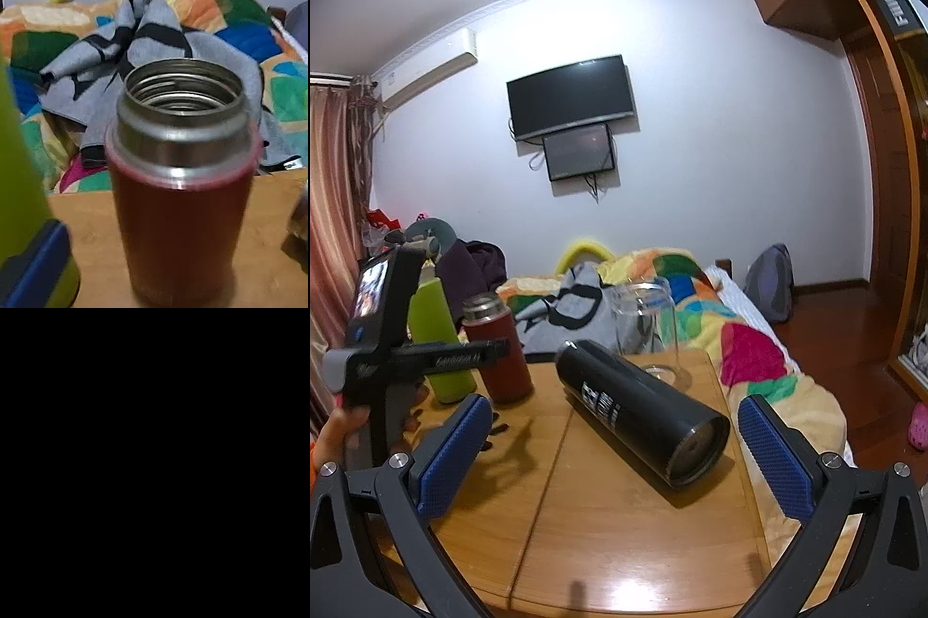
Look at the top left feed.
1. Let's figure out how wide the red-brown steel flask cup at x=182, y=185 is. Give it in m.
0.052m
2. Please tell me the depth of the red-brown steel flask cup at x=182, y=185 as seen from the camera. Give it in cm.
9.8cm
